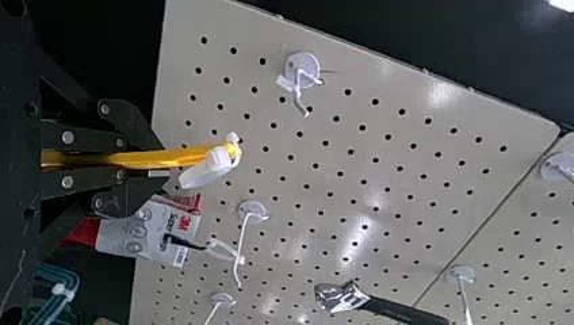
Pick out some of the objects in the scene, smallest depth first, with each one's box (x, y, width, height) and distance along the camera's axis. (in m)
- white pegboard hook: [276, 53, 46, 65]; 0.272 m
- white pegboard hook: [233, 200, 38, 88]; 0.355 m
- white pegboard hook: [445, 265, 30, 60]; 0.377 m
- white pegboard hook: [203, 292, 34, 33]; 0.436 m

